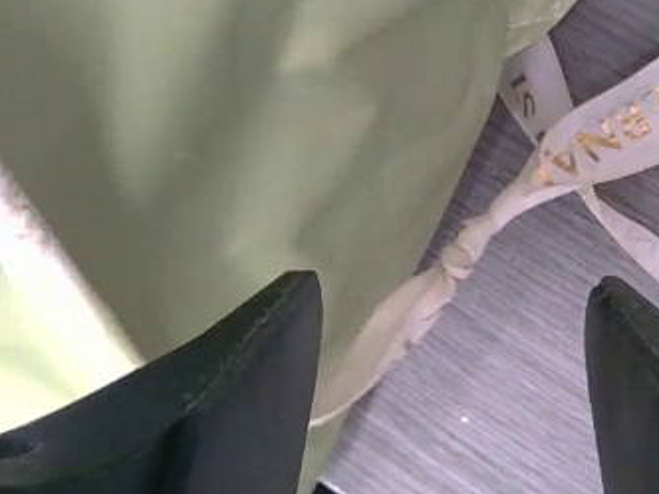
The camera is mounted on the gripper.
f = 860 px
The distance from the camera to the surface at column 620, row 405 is 0.114 m.
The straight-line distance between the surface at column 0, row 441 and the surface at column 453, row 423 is 0.186 m.
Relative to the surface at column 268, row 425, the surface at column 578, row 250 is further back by 0.111 m.
